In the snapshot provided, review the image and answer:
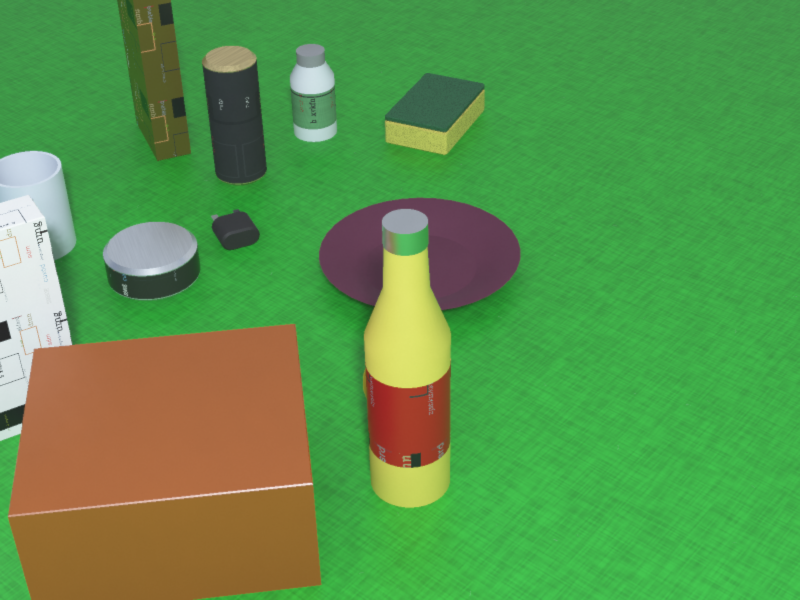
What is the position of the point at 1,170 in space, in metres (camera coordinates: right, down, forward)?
(-0.373, -0.121, 1.211)

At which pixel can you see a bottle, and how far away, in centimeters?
[313, 95], 136.1 centimeters

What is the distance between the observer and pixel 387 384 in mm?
888

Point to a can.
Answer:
(235, 114)

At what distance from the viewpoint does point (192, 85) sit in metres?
1.507

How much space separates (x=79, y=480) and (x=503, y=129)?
717 mm

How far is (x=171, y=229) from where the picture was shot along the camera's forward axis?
1197mm

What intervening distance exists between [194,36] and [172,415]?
83.4 centimetres

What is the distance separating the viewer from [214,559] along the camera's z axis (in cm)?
86.6

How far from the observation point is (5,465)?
998 millimetres

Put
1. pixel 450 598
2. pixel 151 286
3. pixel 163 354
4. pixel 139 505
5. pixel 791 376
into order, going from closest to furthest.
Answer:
pixel 139 505 → pixel 450 598 → pixel 163 354 → pixel 791 376 → pixel 151 286

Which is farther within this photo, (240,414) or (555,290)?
(555,290)

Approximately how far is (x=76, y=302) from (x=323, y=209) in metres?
0.262

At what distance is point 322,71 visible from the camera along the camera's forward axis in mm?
1357

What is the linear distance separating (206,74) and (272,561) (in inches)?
22.03

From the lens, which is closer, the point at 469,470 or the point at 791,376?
the point at 469,470

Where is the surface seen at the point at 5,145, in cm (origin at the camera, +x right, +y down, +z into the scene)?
(-42.7, -16.7, 140.1)

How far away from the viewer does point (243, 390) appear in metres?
0.912

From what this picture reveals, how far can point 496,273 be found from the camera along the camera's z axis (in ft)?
3.828
